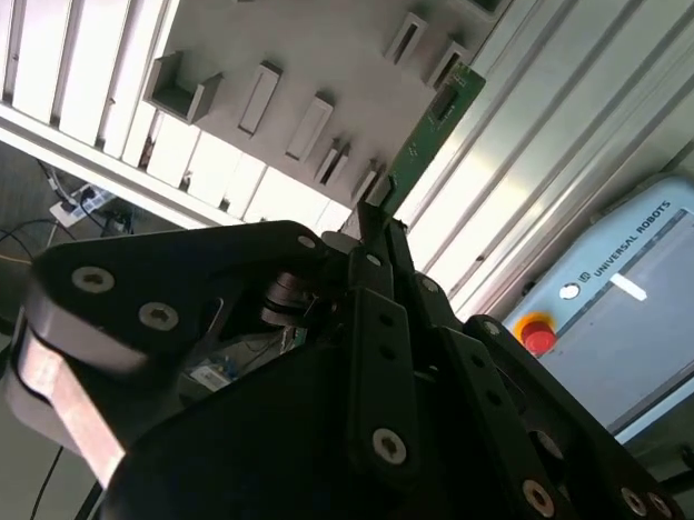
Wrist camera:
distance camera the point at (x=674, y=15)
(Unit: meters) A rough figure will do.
around 0.31 m
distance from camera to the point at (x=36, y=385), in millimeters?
around 77 mm
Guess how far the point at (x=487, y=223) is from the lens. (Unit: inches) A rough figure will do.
around 16 in
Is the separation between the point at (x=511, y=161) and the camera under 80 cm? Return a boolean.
true
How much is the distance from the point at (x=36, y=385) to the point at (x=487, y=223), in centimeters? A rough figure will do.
around 38 cm
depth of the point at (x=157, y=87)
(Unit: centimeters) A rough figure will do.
around 32 cm
